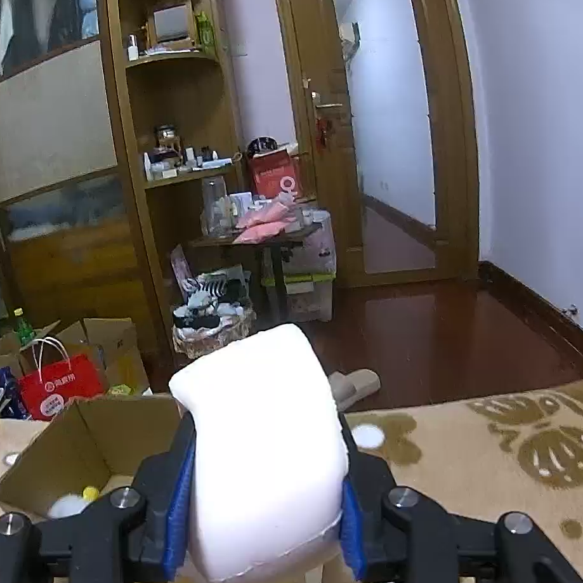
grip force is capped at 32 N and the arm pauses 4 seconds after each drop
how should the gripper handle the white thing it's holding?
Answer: gently, without squeezing it too hard
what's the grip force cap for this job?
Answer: the grip force is capped at 32 N.
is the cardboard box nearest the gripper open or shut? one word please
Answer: open
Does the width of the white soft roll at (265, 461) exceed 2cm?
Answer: yes
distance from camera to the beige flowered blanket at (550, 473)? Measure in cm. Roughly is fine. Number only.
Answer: 28
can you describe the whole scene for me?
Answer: it's a lived-in room with a wooden door, a corner shelf unit and a small cluttered table with a full basket beside it. in front, a gripper holds a puffy white object over a beige patterned blanket, with an open cardboard box next to it. there are more boxes and a red bag on the left.
